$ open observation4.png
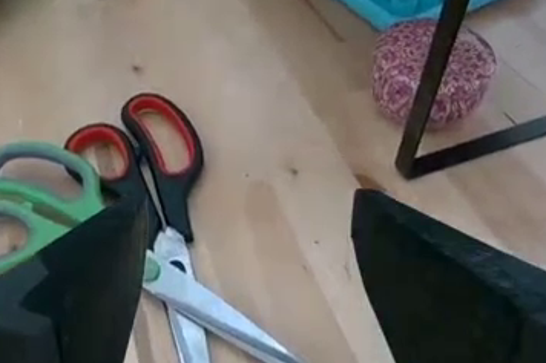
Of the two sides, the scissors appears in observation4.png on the left.
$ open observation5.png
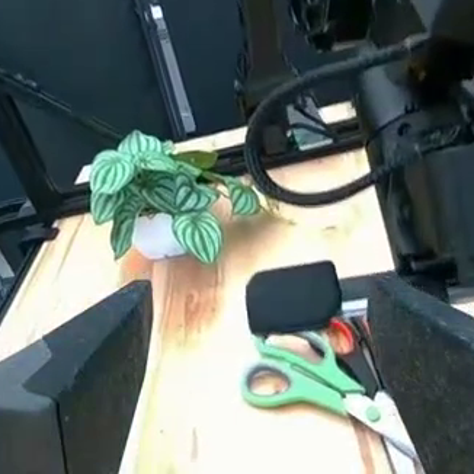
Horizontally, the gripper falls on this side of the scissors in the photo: left
